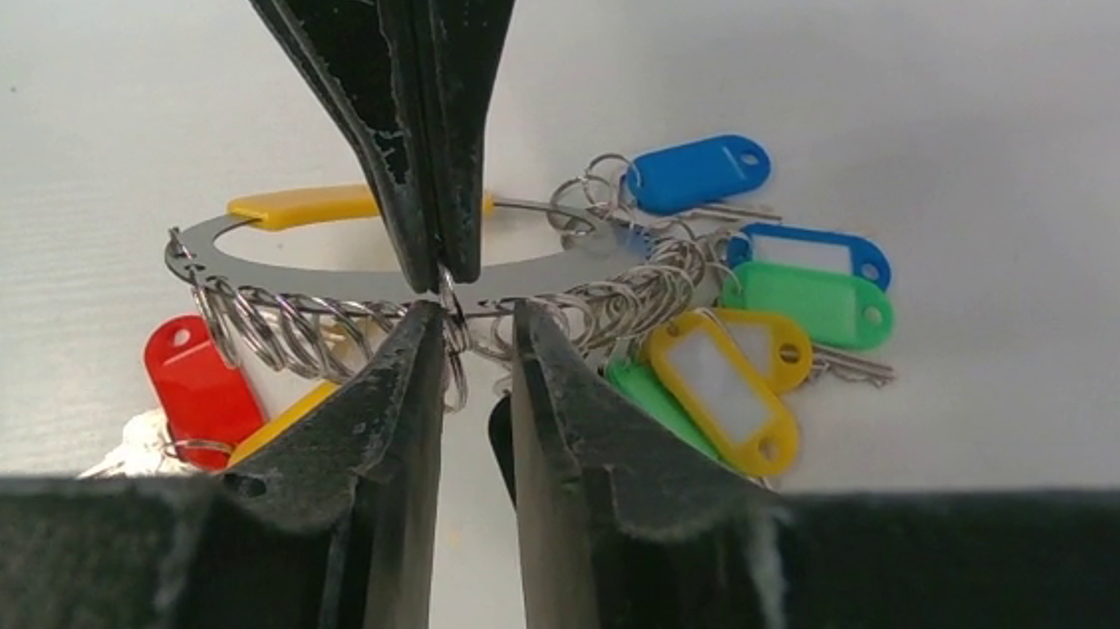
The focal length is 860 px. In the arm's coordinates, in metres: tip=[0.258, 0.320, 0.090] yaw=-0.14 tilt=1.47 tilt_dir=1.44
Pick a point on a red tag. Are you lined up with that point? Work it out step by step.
Red tag: at (207, 397)
Where the gripper would land if it went straight down: (484, 473)
Error right in the picture ≈ -0.074 m
Error up in the picture ≈ 0.019 m
Picture right, in the arm's axes = (cos(yaw), sin(yaw)) = (cos(-0.14), sin(-0.14)) = (0.990, -0.140)
Picture up, in the arm's axes = (-sin(yaw), cos(yaw)) = (0.140, 0.990)
Move = error right * picture right + error up * picture up = -0.074 * (0.990, -0.140) + 0.019 * (0.140, 0.990) = (-0.071, 0.029) m
Goal = tip + move = (0.258, 0.320) + (-0.071, 0.029) = (0.187, 0.349) m
Length of the move = sqrt((-0.071)^2 + 0.029^2) = 0.077 m
Lined up (within 0.02 m)? 0.077 >= 0.02, so no
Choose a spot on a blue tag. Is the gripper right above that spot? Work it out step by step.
Blue tag: at (715, 169)
Where the gripper would land if it went straight down: (484, 473)
Error right in the picture ≈ 0.073 m
Error up in the picture ≈ 0.093 m
Picture right, in the arm's axes = (cos(yaw), sin(yaw)) = (cos(-0.14), sin(-0.14)) = (0.990, -0.140)
Picture up, in the arm's axes = (-sin(yaw), cos(yaw)) = (0.140, 0.990)
Move = error right * picture right + error up * picture up = 0.073 * (0.990, -0.140) + 0.093 * (0.140, 0.990) = (0.085, 0.082) m
Goal = tip + move = (0.258, 0.320) + (0.085, 0.082) = (0.343, 0.402) m
Length of the move = sqrt(0.085^2 + 0.082^2) = 0.118 m
Lined up (within 0.02 m)? 0.118 >= 0.02, so no
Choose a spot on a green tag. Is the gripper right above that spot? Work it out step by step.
Green tag: at (839, 304)
Where the gripper would land if it went straight down: (484, 473)
Error right in the picture ≈ 0.101 m
Error up in the picture ≈ 0.047 m
Picture right, in the arm's axes = (cos(yaw), sin(yaw)) = (cos(-0.14), sin(-0.14)) = (0.990, -0.140)
Picture up, in the arm's axes = (-sin(yaw), cos(yaw)) = (0.140, 0.990)
Move = error right * picture right + error up * picture up = 0.101 * (0.990, -0.140) + 0.047 * (0.140, 0.990) = (0.107, 0.032) m
Goal = tip + move = (0.258, 0.320) + (0.107, 0.032) = (0.365, 0.352) m
Length of the move = sqrt(0.107^2 + 0.032^2) = 0.112 m
Lined up (within 0.02 m)? 0.112 >= 0.02, so no
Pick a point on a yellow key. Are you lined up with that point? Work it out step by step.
Yellow key: at (698, 360)
Where the gripper would land if it went straight down: (484, 473)
Error right in the picture ≈ 0.059 m
Error up in the picture ≈ 0.028 m
Picture right, in the arm's axes = (cos(yaw), sin(yaw)) = (cos(-0.14), sin(-0.14)) = (0.990, -0.140)
Picture up, in the arm's axes = (-sin(yaw), cos(yaw)) = (0.140, 0.990)
Move = error right * picture right + error up * picture up = 0.059 * (0.990, -0.140) + 0.028 * (0.140, 0.990) = (0.062, 0.019) m
Goal = tip + move = (0.258, 0.320) + (0.062, 0.019) = (0.320, 0.339) m
Length of the move = sqrt(0.062^2 + 0.019^2) = 0.065 m
Lined up (within 0.02 m)? 0.065 >= 0.02, so no
